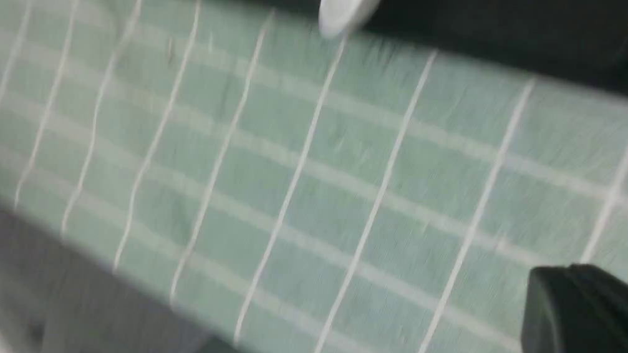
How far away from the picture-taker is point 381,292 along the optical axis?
28.1 centimetres

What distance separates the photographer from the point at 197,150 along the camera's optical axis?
335 mm

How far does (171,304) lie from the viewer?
0.34 m

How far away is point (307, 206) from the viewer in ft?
0.99

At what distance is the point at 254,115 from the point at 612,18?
0.600ft

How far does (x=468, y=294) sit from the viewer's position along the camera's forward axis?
0.26 metres

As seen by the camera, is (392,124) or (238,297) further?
(238,297)

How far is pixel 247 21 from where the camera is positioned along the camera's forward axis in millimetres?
322

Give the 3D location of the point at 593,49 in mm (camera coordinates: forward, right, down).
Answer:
(240, 120, -55)

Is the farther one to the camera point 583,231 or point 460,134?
point 460,134

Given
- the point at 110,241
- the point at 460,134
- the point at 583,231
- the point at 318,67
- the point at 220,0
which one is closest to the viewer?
the point at 583,231

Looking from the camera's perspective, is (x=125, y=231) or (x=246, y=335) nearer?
(x=246, y=335)

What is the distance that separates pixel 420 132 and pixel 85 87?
228mm

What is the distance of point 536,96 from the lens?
250 millimetres

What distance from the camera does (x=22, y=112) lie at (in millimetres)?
404

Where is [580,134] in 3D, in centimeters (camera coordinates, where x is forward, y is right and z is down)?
(24.1, 11.6, -1.8)

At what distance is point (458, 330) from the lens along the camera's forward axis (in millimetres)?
264

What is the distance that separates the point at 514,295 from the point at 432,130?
0.280 feet

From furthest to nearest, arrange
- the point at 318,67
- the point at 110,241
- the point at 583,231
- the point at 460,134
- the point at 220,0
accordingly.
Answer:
1. the point at 110,241
2. the point at 220,0
3. the point at 318,67
4. the point at 460,134
5. the point at 583,231

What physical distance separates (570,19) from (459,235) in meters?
0.11

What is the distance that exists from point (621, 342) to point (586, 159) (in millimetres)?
173

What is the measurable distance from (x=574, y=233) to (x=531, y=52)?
83 mm

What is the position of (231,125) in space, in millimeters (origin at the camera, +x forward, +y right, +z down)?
(325, -47, -29)
